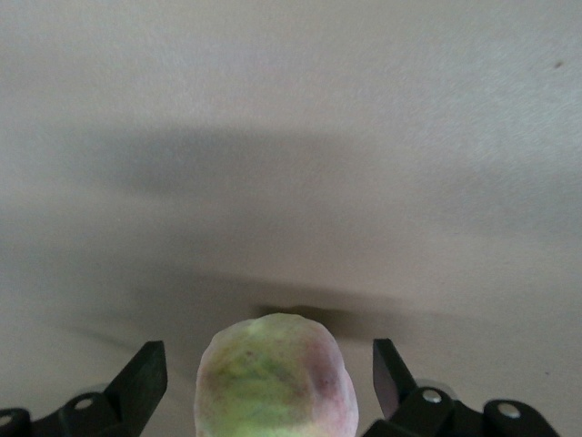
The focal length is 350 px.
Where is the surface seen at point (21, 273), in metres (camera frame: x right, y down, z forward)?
(-0.174, 0.034, 0.223)

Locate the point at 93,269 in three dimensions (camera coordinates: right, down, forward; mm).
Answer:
(-121, 30, 212)

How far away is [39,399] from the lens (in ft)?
0.804

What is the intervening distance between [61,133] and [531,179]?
242 millimetres

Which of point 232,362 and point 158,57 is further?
point 158,57

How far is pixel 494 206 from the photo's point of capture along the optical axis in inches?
6.44

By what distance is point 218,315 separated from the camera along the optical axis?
0.202 meters

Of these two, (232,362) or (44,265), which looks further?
(44,265)

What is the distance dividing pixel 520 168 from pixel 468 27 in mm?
66

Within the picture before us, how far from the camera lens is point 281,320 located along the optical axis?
0.531 feet

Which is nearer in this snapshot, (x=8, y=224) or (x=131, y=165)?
(x=131, y=165)

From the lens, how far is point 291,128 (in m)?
0.172

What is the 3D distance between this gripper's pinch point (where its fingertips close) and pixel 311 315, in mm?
35

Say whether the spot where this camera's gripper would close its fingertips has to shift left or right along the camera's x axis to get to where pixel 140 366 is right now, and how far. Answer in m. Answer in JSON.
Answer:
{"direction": "left", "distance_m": 0.045}

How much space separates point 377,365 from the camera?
0.462 ft

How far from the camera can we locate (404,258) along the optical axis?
17.7 cm

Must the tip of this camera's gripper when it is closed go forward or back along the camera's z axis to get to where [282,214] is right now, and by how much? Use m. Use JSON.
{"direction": "forward", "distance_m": 0.019}

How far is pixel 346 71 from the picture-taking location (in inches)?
6.38

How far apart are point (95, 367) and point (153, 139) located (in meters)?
0.156

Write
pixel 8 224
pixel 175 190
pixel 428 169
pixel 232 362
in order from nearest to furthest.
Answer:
pixel 232 362 → pixel 428 169 → pixel 175 190 → pixel 8 224

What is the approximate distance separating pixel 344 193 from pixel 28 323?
22.4 cm

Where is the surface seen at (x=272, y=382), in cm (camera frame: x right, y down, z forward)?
(-0.8, 6.3, 13.5)

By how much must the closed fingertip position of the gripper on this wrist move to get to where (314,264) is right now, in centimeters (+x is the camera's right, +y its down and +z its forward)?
(2.2, -3.6, 2.2)

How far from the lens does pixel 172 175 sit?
0.618 feet

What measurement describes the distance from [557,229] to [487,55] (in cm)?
8.5

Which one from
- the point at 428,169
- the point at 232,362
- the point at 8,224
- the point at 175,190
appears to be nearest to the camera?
the point at 232,362

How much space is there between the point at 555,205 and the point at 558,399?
0.331 ft
